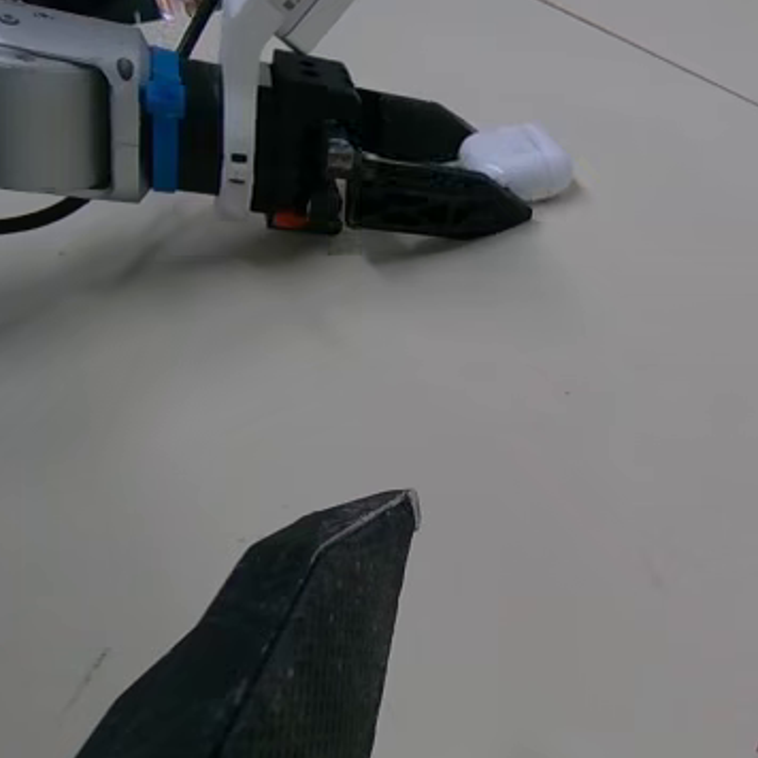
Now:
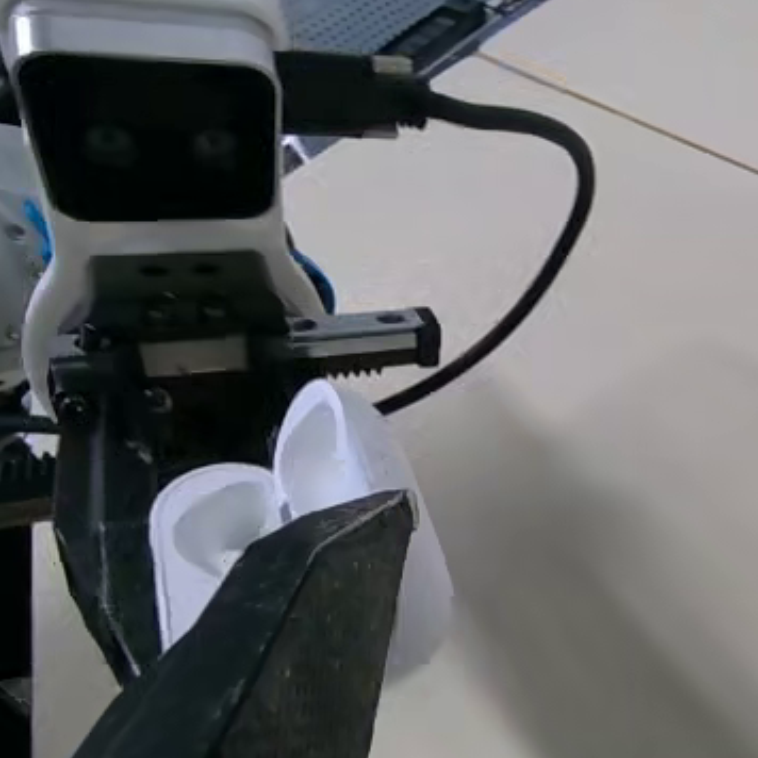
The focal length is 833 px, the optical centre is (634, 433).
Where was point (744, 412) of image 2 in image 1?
[723, 244]
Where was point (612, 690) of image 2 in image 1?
[580, 406]
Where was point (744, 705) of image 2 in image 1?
[712, 428]
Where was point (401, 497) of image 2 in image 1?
on the gripper
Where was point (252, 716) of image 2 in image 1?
on the gripper
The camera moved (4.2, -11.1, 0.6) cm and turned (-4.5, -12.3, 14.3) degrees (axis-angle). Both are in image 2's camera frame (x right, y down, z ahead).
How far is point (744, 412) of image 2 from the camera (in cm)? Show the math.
Match in image 1: (723, 244)
Lens distortion: small
Corrected for the turn = (723, 244) rotated by (4.5, 12.3, -14.3) degrees = (851, 124)
Disparity in y = 124 - 412 = -288 px
Pixels from centre = 124 - 433 = -309 px
Depth = (focal length × move down - pixels from centre × move ahead) / disparity = (833 × (-11.1) - (-309) × 0.6) / (-288) = (-9246.3 - (-185.4)) / (-288) = -9060.9 / (-288) = 31.5 cm
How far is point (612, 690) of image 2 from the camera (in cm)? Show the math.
Match in image 1: (580, 406)
Lens distortion: small
Corrected for the turn = (580, 406) rotated by (4.5, 12.3, -14.3) degrees = (745, 332)
Disparity in y = 332 - 690 = -358 px
Pixels from centre = 332 - 433 = -101 px
Depth = (focal length × move down - pixels from centre × move ahead) / disparity = (833 × (-11.1) - (-101) × 0.6) / (-358) = (-9246.3 - (-60.6)) / (-358) = -9185.7 / (-358) = 25.7 cm
